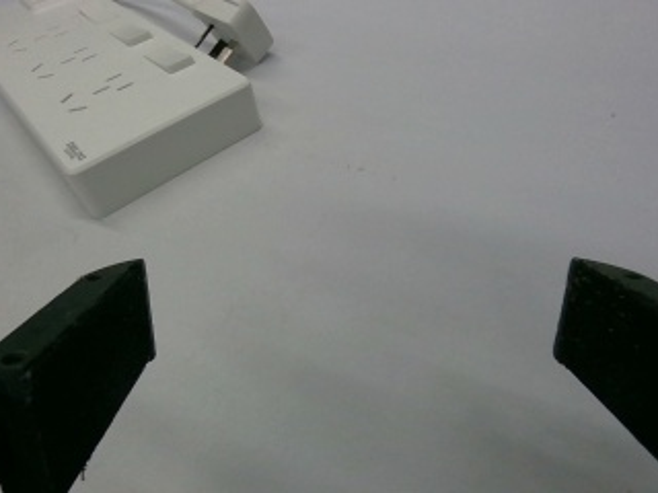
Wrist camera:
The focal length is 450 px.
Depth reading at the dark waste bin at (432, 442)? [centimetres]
I can't spot any dark waste bin.

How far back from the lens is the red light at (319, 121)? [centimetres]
There isn't a red light in this view.

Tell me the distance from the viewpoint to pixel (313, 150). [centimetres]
Roughly 19.8 centimeters.

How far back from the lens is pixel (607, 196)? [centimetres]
That's 16.7 centimeters.

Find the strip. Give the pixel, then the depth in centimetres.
(107, 97), 19.4 centimeters

